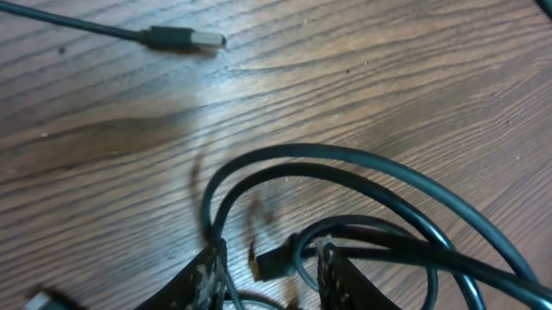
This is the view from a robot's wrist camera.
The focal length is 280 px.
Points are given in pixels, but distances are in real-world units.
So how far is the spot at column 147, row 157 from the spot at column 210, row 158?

Around 30 mm

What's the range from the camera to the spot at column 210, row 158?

Around 146 mm

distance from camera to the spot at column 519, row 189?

Around 261 mm

